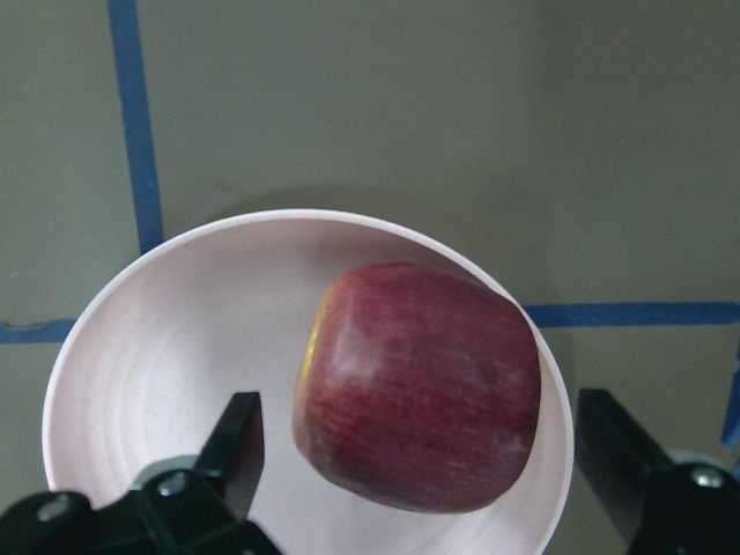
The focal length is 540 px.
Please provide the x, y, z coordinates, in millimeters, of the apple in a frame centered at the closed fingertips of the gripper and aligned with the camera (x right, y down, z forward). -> -1, -7, -19
